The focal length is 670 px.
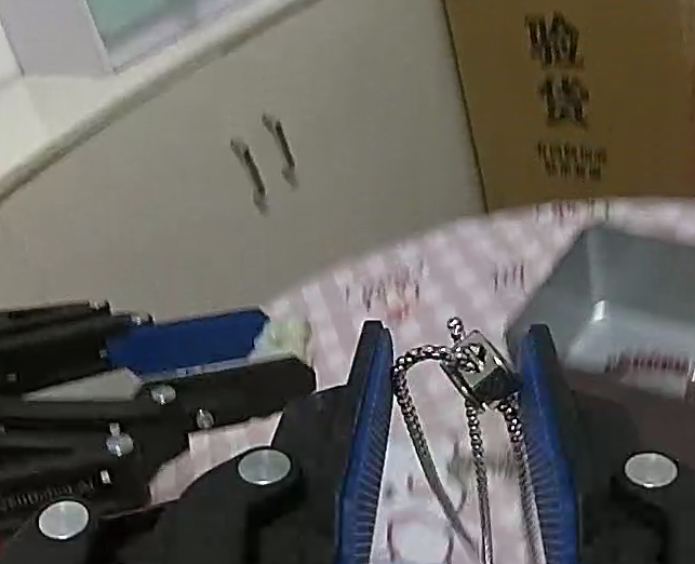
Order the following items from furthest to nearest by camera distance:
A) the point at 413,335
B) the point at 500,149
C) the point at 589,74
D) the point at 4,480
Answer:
the point at 500,149 > the point at 589,74 > the point at 413,335 > the point at 4,480

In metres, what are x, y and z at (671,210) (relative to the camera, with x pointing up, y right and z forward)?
(0.045, 0.219, 0.415)

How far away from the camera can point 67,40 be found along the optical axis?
2.961 feet

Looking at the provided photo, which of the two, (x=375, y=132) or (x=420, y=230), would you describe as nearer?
(x=375, y=132)

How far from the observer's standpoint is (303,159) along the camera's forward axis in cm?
102.5

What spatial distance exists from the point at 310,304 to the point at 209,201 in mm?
498

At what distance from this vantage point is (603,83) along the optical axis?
106.6 cm

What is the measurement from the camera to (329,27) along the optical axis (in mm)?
994

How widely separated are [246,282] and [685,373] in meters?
0.758

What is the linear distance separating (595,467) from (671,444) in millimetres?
210

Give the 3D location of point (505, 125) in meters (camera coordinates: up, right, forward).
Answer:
(0.304, 0.307, 1.258)

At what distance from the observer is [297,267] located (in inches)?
42.09

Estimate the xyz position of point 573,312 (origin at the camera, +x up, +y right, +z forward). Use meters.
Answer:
(-0.018, 0.119, 0.342)

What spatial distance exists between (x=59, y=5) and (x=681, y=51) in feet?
3.232

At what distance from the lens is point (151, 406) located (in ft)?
0.576

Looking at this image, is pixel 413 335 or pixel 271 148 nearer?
pixel 413 335

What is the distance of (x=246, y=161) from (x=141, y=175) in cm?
17.5

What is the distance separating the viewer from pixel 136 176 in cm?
81.7

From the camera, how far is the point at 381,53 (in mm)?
1092

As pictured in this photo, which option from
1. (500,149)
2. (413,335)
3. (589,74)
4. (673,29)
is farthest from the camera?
(500,149)

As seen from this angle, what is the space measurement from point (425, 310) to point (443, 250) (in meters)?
0.059

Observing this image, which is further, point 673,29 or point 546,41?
point 546,41

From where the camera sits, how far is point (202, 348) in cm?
23.5
